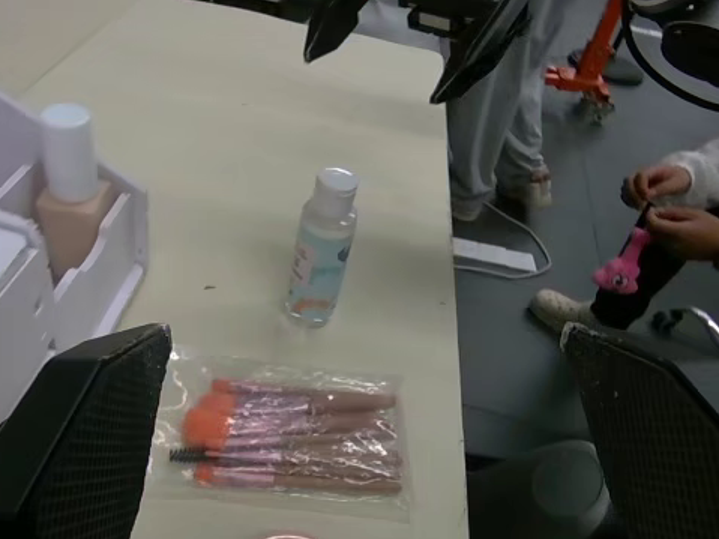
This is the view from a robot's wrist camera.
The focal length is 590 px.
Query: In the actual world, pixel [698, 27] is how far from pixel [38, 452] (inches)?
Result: 15.9 inches
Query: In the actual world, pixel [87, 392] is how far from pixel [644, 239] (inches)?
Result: 42.8 inches
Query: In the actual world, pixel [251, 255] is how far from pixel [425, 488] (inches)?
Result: 7.6 inches
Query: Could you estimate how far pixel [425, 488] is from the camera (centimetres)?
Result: 29.6 centimetres
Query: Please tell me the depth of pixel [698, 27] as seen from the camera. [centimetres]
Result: 35.4 centimetres
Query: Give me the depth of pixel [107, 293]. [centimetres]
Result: 31.9 centimetres
